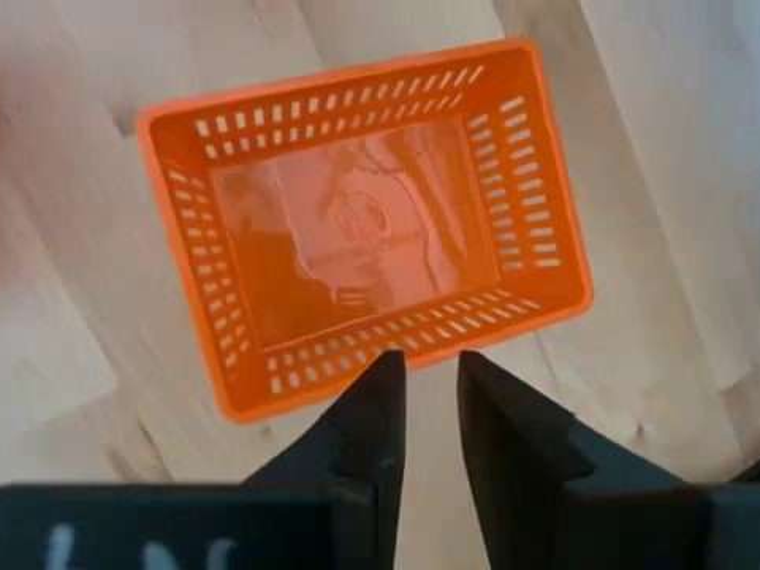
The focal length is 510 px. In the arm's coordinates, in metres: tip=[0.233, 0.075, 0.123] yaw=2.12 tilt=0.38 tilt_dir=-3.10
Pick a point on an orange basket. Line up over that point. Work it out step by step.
Orange basket: pixel (361, 182)
Where the gripper would land: (352, 315)
Error right in the picture ~ 0.004 m
Error up in the picture ~ 0.066 m
Picture right, in the arm's axes = (cos(yaw), sin(yaw)) = (cos(2.12), sin(2.12)) = (-0.522, 0.853)
Picture up, in the arm's axes = (-sin(yaw), cos(yaw)) = (-0.853, -0.522)
Move = error right * picture right + error up * picture up = 0.004 * (-0.522, 0.853) + 0.066 * (-0.853, -0.522) = (-0.058, -0.031) m
Target = tip + move = (0.233, 0.075) + (-0.058, -0.031) = (0.175, 0.044) m
Distance to move = sqrt((-0.058)**2 + (-0.031)**2) = 0.066 m
Lined up before moving (within 0.02 m)? 0.066 >= 0.02, so no
